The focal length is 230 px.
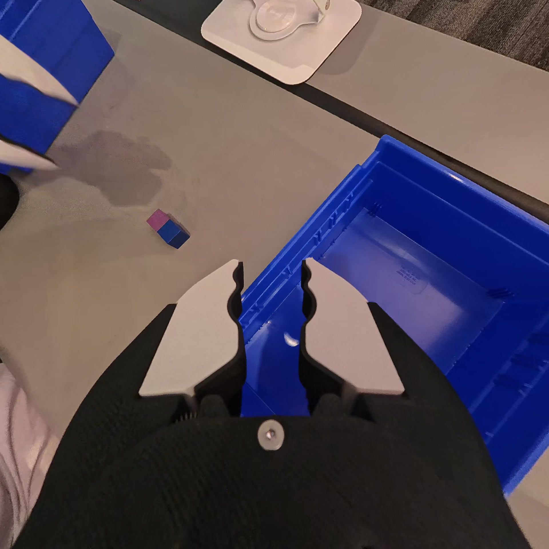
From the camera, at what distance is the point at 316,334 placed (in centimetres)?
8.0

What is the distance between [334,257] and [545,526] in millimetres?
319

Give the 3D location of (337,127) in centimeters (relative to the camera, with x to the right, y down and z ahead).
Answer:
(8.8, -20.4, 32.1)

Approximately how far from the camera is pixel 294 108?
1.109 ft

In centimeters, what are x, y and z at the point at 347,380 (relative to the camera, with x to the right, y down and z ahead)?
(2.1, 3.0, 6.5)

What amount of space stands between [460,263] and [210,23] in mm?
531

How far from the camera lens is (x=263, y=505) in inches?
1.61

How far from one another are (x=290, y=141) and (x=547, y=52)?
157.9 centimetres

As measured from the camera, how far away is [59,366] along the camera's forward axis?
12.78 inches

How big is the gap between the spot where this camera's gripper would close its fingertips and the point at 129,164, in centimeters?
36.3

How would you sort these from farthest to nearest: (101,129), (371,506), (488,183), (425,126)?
(101,129) > (425,126) > (488,183) > (371,506)

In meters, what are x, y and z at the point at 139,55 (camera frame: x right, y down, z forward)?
(-0.238, -0.387, 0.407)

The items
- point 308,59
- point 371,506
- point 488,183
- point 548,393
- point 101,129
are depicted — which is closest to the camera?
point 371,506

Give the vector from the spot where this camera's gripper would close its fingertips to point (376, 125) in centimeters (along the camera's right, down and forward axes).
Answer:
(13.9, -19.6, 16.7)

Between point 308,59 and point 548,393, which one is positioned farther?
point 308,59

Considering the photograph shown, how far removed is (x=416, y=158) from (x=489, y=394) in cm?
20.5

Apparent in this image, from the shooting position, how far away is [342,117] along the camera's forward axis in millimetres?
322

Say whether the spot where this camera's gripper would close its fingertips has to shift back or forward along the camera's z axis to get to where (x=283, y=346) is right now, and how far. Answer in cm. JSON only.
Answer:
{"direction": "forward", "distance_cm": 13.3}

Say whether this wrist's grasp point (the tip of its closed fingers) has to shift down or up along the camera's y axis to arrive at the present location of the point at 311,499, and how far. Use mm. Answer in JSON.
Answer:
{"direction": "down", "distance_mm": 47}

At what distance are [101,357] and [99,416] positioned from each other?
0.33 metres

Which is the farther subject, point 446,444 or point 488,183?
point 488,183

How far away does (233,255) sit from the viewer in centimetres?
31.3

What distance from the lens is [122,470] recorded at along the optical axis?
45mm

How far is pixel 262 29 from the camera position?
0.36 metres

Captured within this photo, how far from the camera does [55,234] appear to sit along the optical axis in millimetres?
367

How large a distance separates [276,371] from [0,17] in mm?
756

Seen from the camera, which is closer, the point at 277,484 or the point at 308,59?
the point at 277,484
